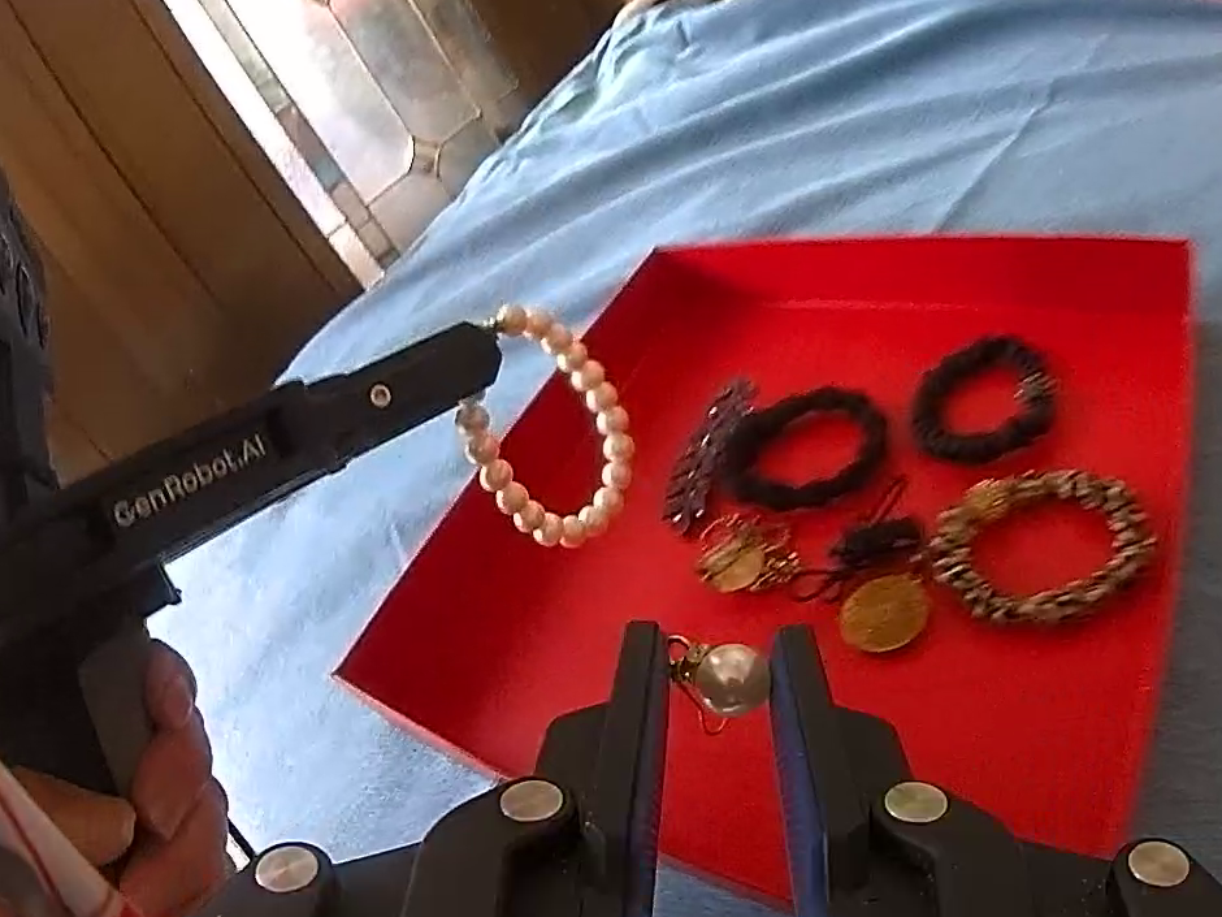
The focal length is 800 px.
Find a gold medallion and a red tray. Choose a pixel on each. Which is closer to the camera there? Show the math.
Gold medallion: at (885, 613), depth: about 22.0 cm
Red tray: at (495, 631), depth: about 27.7 cm
Comparison: 22.0 < 27.7
Answer: gold medallion
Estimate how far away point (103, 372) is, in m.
0.73
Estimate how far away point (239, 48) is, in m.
0.76
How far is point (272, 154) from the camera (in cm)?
82.9
